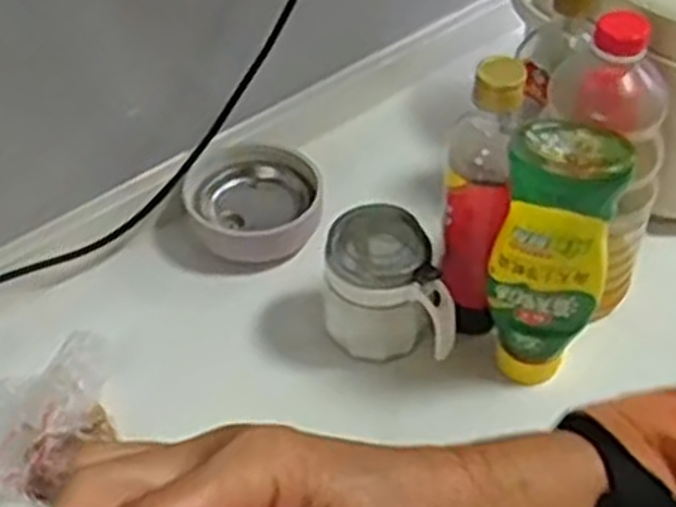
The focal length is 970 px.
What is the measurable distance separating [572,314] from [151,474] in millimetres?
477

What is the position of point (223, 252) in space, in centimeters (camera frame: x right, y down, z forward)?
(-9.9, -0.1, 85.1)

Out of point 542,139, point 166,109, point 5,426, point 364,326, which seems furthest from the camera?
point 166,109

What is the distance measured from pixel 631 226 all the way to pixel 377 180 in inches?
10.93

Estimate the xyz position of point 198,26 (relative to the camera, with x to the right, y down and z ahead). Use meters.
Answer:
(-0.120, -0.196, 0.849)

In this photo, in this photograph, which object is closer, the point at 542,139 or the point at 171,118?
the point at 542,139

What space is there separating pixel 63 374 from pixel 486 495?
1.534 ft

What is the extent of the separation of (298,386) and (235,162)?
22.5cm

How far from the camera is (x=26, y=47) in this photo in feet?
2.53

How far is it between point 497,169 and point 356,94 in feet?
1.39

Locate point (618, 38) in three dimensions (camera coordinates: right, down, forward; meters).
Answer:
(0.190, -0.146, 0.653)

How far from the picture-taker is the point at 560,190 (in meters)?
0.61

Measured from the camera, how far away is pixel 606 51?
66.1 centimetres

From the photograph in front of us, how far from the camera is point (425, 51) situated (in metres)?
1.04

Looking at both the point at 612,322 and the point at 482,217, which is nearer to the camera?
the point at 482,217

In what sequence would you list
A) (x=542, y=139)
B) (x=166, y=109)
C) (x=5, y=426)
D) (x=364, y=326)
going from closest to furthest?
(x=542, y=139) < (x=5, y=426) < (x=364, y=326) < (x=166, y=109)

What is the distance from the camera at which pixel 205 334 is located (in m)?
0.81

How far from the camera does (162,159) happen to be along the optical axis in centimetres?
88.0

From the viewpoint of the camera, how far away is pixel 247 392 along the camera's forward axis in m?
0.77

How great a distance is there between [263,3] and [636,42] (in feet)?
1.16

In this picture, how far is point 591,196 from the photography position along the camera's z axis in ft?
2.03

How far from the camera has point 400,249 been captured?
0.77m
